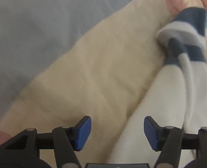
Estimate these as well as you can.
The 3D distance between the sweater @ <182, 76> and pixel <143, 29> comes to 4.8 inches.
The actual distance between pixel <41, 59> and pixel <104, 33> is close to 4.7 inches.
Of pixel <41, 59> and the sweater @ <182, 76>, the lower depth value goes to pixel <41, 59>.
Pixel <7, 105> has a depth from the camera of 5.7 inches.
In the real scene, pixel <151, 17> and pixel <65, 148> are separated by 13.2 inches, point to point.
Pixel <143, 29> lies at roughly 11.9 inches from the camera.
